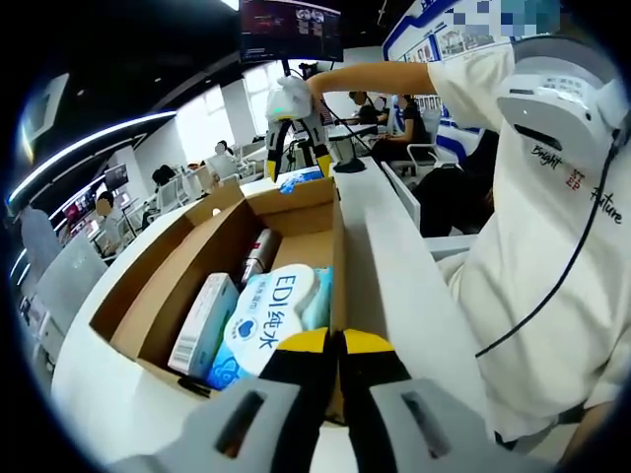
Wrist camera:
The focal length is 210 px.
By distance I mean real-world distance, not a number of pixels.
The direct distance between the spot at pixel (276,389) and the spot at pixel (398,331) works out to 15.9 cm.
Measured from the camera, the spot at pixel (154,216) is 216.6 cm away.
The estimated distance from the spot at pixel (154,216) to the spot at pixel (356,304) is 323.6 cm.
The camera is separated from the spot at pixel (180,337) by 13.3 cm.
From where the picture was taken, the spot at pixel (356,304) is about 22.1 cm away.
Out of the spot at pixel (398,331) and the spot at pixel (276,389), closest to the camera is the spot at pixel (276,389).
